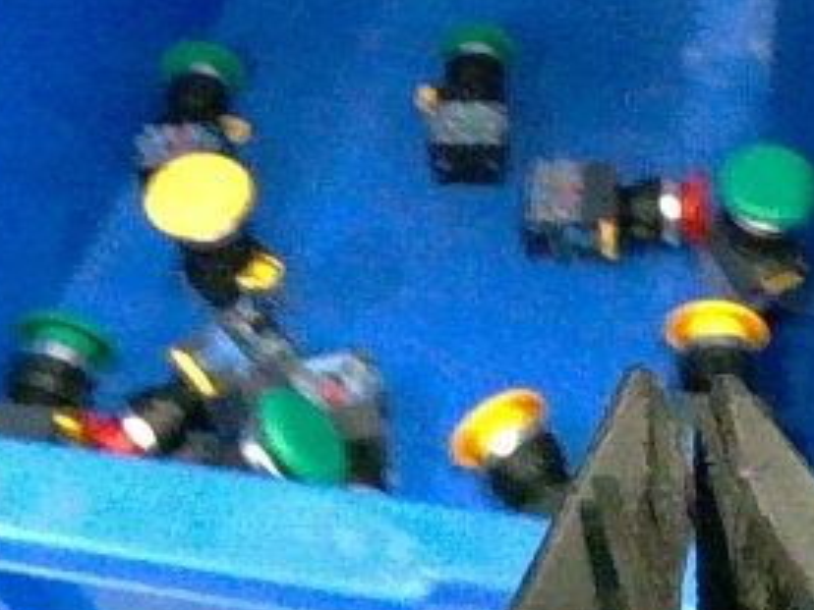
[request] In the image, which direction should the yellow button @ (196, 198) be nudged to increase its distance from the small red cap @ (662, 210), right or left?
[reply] left
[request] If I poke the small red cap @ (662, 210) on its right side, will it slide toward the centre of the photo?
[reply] yes
